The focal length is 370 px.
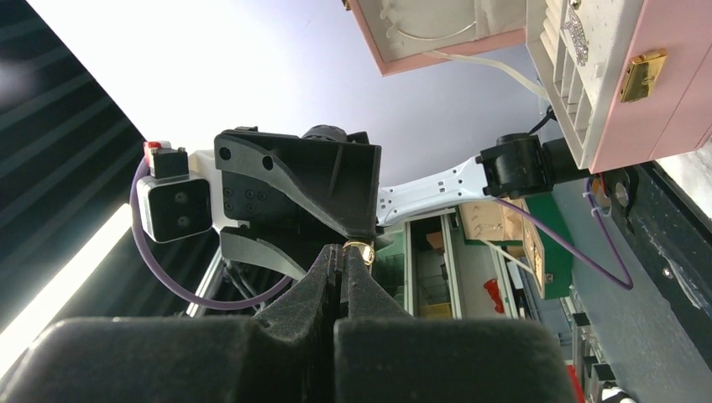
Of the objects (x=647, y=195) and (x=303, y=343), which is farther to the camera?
(x=647, y=195)

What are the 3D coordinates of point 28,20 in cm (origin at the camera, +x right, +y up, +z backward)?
(-186.5, 103.3, -204.1)

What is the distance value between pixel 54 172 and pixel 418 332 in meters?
2.518

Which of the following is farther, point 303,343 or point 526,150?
point 526,150

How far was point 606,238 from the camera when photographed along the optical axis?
20.90 inches

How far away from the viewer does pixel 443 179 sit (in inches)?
21.29

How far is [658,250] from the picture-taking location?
38.3 centimetres

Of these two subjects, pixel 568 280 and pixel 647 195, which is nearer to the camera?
pixel 647 195

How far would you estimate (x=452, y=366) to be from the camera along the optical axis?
0.100 ft

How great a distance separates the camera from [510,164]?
492 millimetres

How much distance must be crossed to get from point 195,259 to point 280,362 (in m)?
2.912

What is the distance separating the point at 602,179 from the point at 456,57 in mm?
272

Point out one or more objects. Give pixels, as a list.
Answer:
- small gold ring (360, 248)

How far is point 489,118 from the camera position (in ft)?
2.580

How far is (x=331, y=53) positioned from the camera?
725mm

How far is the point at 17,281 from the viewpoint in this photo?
64.53 inches

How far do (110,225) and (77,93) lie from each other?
87.0cm

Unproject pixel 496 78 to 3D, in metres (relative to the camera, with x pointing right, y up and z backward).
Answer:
(0.279, 0.251, -0.728)
